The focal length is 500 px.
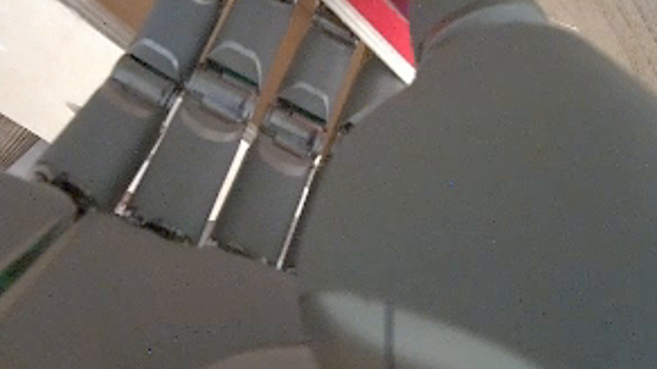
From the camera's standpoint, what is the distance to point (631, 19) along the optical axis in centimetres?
22.4

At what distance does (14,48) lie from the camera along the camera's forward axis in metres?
0.174

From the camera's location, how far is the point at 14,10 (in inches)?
5.88

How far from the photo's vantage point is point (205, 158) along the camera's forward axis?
0.104 metres

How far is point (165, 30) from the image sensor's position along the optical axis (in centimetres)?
10.5

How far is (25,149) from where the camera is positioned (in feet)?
1.719

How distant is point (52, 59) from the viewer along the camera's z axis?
0.172 meters

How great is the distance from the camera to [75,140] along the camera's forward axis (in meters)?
0.090

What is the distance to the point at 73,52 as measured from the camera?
16.2 centimetres
